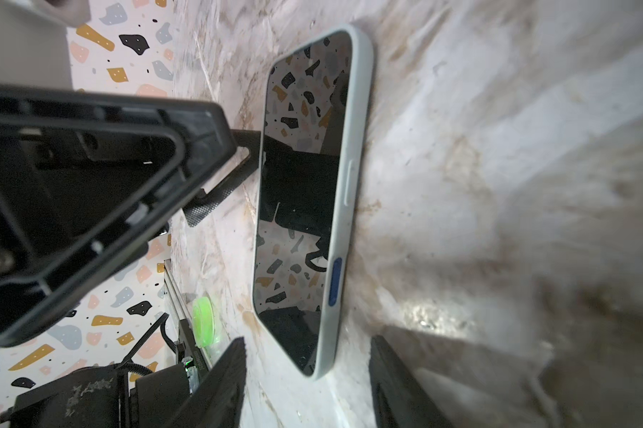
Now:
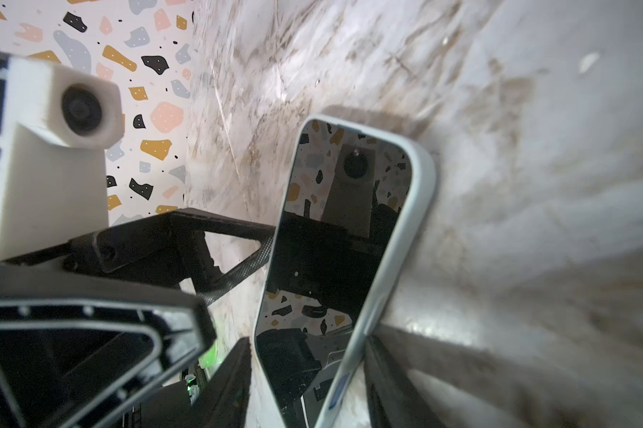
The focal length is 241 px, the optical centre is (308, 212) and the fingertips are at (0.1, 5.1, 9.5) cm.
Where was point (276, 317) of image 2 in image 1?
[270, 276]
